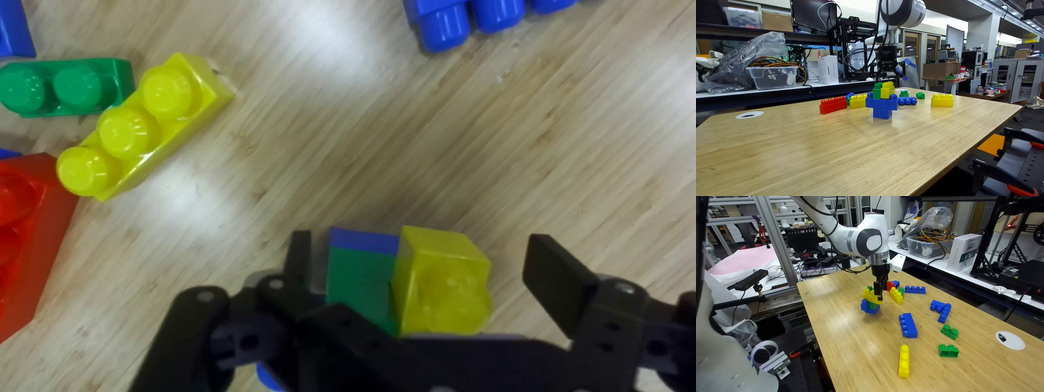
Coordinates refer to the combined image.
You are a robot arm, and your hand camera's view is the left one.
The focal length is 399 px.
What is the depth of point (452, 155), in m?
0.263
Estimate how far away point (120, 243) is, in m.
0.277
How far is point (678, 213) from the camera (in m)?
0.276
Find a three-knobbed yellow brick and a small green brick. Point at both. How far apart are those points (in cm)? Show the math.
Three-knobbed yellow brick: pixel (148, 130), depth ≈ 20.7 cm
Small green brick: pixel (66, 87), depth ≈ 21.5 cm
Gap in the image plane ≈ 5.4 cm
Depth gap = 21.5 - 20.7 = 0.8 cm
Distance = √(gap in the image plane² + depth gap²) = √(5.4² + 0.8²) = 5.5 cm
